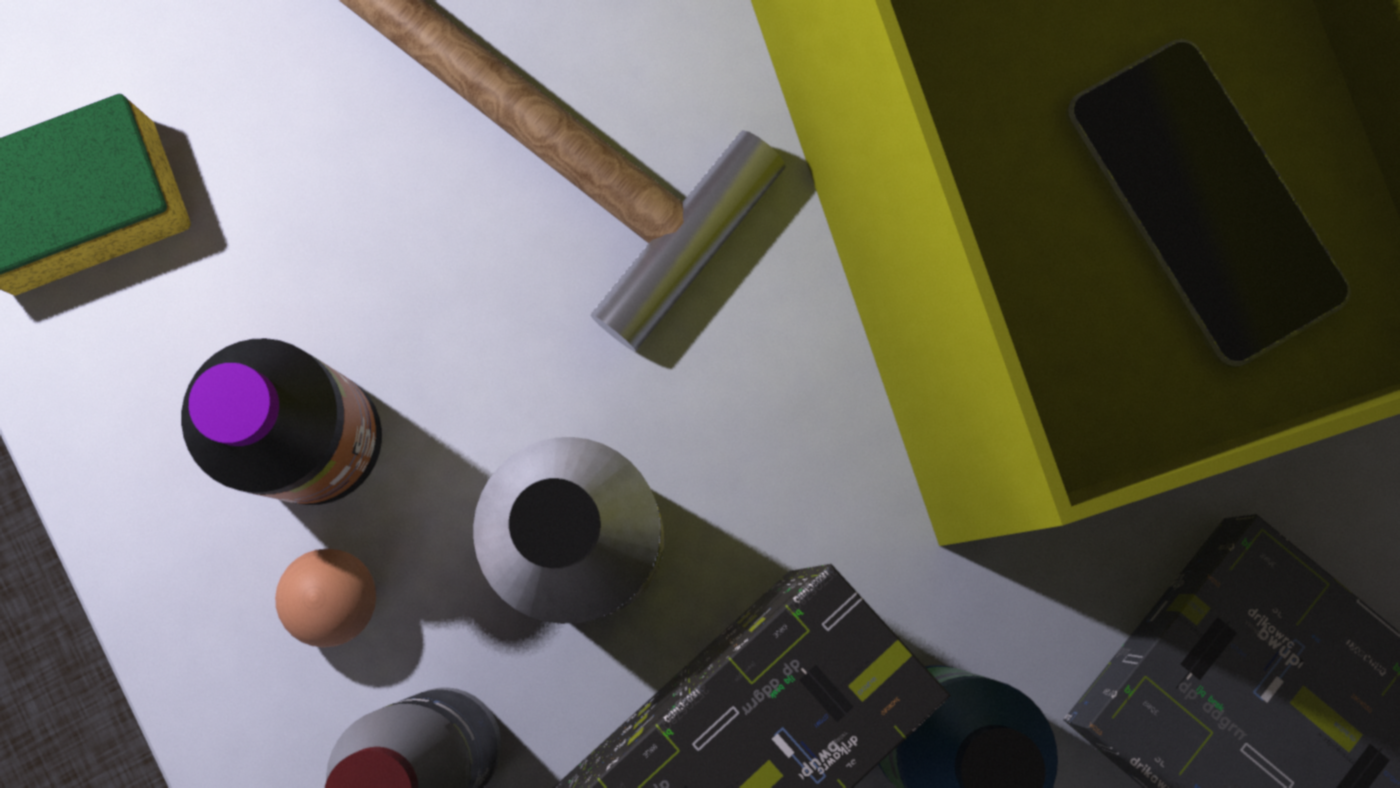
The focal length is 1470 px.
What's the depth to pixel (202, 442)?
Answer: Pixel (202, 442) is at a depth of 570 mm.
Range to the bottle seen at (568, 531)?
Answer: The distance between the lens and the bottle seen at (568, 531) is 487 mm.
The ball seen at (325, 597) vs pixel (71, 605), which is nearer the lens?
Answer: When the ball seen at (325, 597) and pixel (71, 605) are compared by distance to the camera, the closer is the ball seen at (325, 597).
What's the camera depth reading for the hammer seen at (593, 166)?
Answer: The depth of the hammer seen at (593, 166) is 664 mm.
